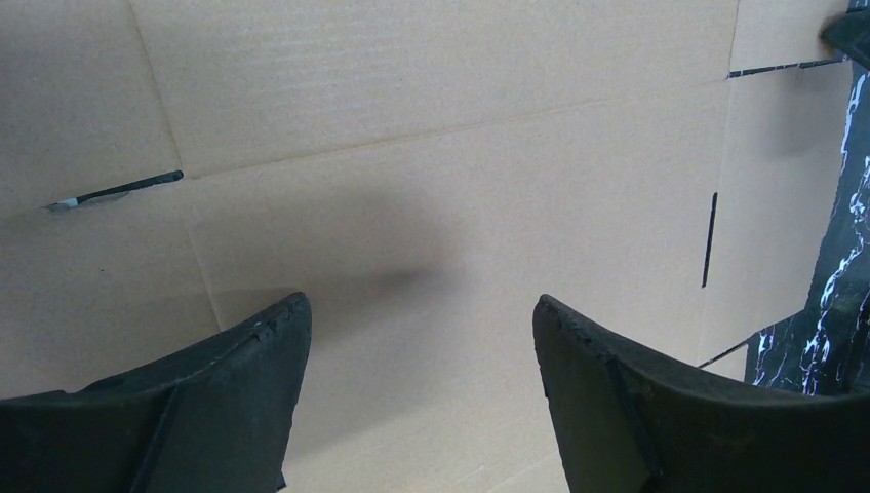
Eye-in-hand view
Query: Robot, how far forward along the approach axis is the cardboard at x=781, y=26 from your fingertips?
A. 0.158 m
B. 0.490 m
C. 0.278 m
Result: A. 0.158 m
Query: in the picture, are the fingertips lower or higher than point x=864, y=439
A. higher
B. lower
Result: A. higher
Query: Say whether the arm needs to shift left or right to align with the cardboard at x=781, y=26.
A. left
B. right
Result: B. right
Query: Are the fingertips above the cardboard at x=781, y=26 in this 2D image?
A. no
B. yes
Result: A. no
